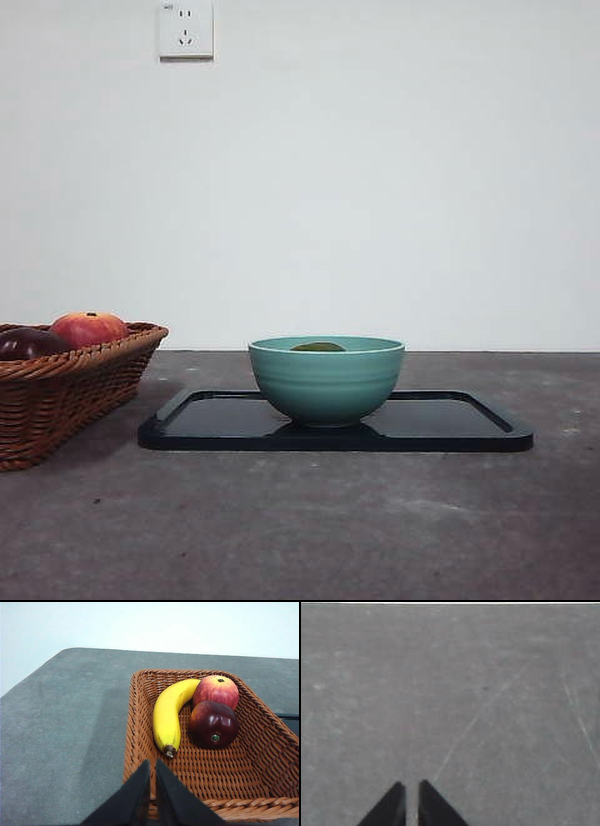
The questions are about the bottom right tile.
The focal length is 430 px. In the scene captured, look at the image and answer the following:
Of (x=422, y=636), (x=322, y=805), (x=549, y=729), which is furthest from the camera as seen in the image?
(x=422, y=636)

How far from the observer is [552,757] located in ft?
1.342

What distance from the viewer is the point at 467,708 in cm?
46.6

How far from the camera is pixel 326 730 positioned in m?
0.408

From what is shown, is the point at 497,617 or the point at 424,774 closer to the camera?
the point at 424,774

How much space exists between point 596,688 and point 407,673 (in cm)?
22.4

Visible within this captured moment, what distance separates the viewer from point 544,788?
0.372m

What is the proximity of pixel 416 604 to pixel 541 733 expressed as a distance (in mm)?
395

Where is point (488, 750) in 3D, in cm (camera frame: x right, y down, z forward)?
(3.5, 3.4, 40.7)

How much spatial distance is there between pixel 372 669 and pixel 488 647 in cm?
17.4

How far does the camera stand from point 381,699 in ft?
1.526

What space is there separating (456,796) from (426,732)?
0.090 metres

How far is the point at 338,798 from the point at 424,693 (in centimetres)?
18.2

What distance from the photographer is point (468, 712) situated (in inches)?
18.13

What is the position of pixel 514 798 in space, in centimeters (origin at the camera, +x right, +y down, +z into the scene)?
(5.1, 6.8, 35.8)

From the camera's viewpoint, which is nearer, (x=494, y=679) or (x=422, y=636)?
(x=494, y=679)

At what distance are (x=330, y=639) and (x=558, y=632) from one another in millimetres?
343

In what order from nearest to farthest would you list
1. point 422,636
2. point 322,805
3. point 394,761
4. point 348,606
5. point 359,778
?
point 322,805
point 359,778
point 394,761
point 422,636
point 348,606

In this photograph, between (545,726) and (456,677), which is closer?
(545,726)

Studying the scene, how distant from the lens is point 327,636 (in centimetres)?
59.6

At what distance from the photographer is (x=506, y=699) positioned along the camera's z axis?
0.489 meters

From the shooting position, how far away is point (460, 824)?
0.318ft

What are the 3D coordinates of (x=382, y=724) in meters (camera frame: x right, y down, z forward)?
(-0.068, 0.011, 0.426)
